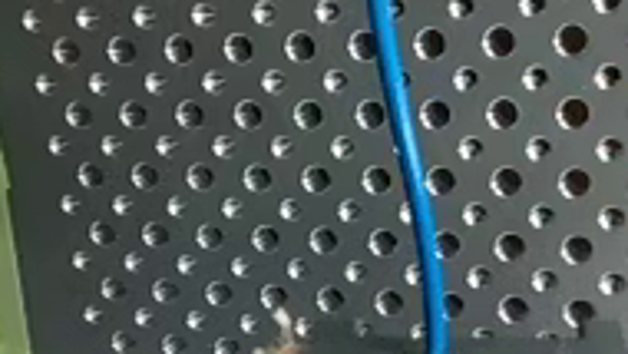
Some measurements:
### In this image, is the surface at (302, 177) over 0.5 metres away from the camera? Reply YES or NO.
NO

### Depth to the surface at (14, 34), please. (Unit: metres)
0.339 metres

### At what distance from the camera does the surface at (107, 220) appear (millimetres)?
345 millimetres

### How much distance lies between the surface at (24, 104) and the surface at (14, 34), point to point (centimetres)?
2.2 centimetres

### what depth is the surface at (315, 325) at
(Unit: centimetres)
32.6 centimetres

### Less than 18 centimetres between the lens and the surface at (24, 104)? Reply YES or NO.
NO

